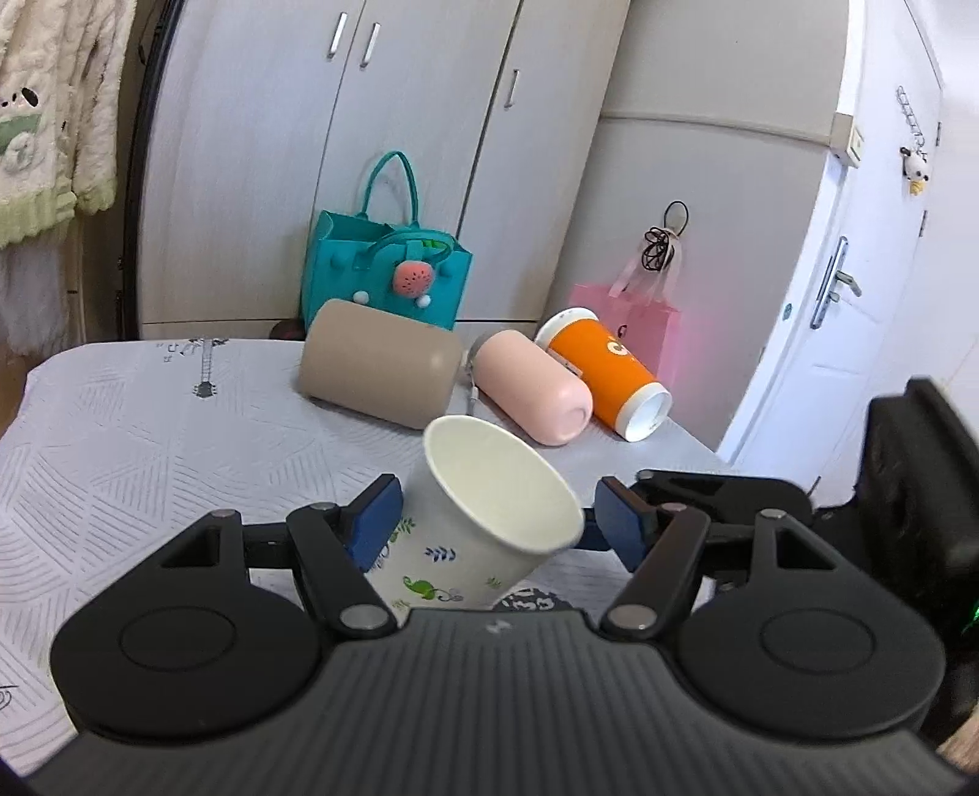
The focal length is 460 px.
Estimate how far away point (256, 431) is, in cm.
26.9
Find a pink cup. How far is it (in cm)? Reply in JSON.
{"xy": [545, 399], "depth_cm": 34.1}
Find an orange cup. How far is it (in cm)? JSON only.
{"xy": [634, 401], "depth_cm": 38.9}
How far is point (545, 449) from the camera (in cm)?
35.7
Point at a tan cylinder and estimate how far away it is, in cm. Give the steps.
Pixel: (385, 366)
Opposite edges: (305, 340), (453, 386)
Apparent size = √((453 − 305)² + (386 − 340)²) = 155 px
Real size ≈ 10.6 cm
Depth = focal length × real size / apparent size = 460 × 10.6 / 155 = 31.5 cm
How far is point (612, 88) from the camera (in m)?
1.081
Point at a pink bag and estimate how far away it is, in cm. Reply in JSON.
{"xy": [643, 319], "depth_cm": 95.1}
